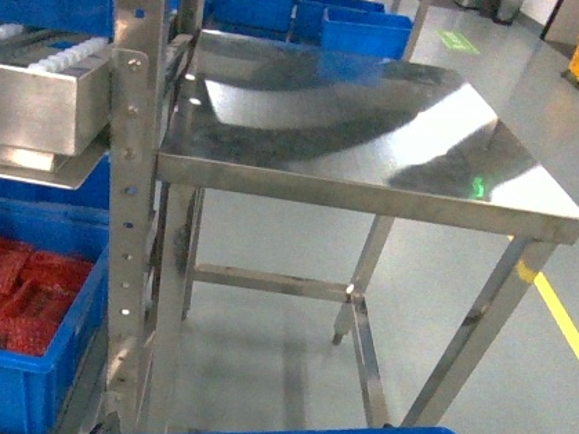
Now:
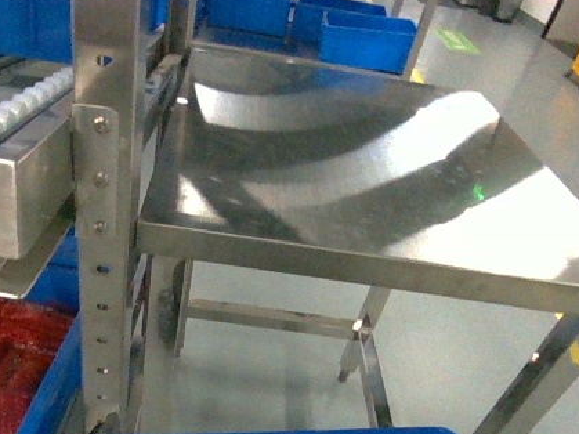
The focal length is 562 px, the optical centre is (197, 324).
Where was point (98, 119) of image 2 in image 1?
[132, 61]
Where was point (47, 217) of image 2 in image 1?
[93, 133]
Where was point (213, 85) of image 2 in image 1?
[220, 60]
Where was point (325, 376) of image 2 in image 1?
[320, 338]
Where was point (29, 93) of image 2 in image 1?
[69, 52]
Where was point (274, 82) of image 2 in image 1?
[277, 59]
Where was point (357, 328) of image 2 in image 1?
[349, 291]
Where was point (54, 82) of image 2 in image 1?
[87, 46]
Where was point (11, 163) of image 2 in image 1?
[73, 79]
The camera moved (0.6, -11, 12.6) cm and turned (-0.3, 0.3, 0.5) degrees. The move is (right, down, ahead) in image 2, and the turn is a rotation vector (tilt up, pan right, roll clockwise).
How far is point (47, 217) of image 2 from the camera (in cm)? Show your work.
Same point in image 1: (93, 133)
Lens distortion: small
Corrected for the turn = (93, 133) rotated by (0.3, -0.3, -0.5) degrees = (88, 130)
Disparity in y = 130 - 217 = -87 px
Pixels from centre = 130 - 324 = -194 px
Depth = (focal length * move down - pixels from centre * move ahead) / disparity = (562 * (-11) - (-194) * 12.6) / (-87) = (-6182 - (-2444.4)) / (-87) = -3737.6 / (-87) = 43.0 cm
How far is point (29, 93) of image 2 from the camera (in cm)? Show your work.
Same point in image 1: (69, 52)
Lens distortion: small
Corrected for the turn = (69, 52) rotated by (0.3, -0.3, -0.5) degrees = (63, 49)
Disparity in y = 49 - 93 = -44 px
Pixels from centre = 49 - 324 = -275 px
Depth = (focal length * move down - pixels from centre * move ahead) / disparity = (562 * (-11) - (-275) * 12.6) / (-44) = (-6182 - (-3465)) / (-44) = -2717 / (-44) = 61.8 cm
